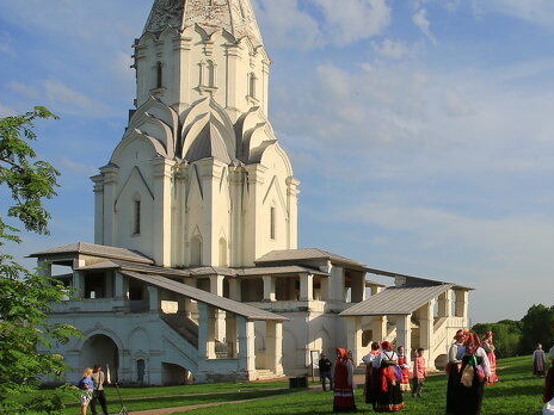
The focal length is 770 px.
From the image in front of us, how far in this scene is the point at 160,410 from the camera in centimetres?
2263

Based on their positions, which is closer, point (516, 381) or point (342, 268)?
point (516, 381)

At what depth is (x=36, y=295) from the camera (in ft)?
25.9

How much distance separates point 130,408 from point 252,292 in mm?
20241

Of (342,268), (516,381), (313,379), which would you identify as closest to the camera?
(516,381)

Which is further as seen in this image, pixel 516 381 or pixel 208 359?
pixel 208 359

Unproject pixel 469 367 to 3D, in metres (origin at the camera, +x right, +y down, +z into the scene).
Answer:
(3.37, 2.82, 13.13)

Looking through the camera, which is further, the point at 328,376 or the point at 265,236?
the point at 265,236

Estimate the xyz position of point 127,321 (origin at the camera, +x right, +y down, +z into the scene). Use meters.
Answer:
(-6.82, 5.40, 38.21)

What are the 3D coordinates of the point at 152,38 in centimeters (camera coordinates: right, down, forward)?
(-711, -1000, 4837)

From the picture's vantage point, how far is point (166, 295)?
40569mm

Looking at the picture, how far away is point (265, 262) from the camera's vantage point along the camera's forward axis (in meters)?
43.8

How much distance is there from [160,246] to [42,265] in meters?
32.0

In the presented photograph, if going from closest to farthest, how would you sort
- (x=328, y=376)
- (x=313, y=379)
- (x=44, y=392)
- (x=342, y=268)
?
1. (x=44, y=392)
2. (x=328, y=376)
3. (x=313, y=379)
4. (x=342, y=268)

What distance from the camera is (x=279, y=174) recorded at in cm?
4763

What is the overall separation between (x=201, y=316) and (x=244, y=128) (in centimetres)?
1509

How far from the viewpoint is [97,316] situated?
38.9 metres

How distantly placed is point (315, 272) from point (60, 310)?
493 inches

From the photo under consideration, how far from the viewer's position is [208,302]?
35.1m

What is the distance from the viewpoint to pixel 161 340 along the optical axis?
37.1m

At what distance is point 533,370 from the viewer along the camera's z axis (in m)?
21.7

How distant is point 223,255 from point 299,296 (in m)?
4.94

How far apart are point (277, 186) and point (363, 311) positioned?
515 inches
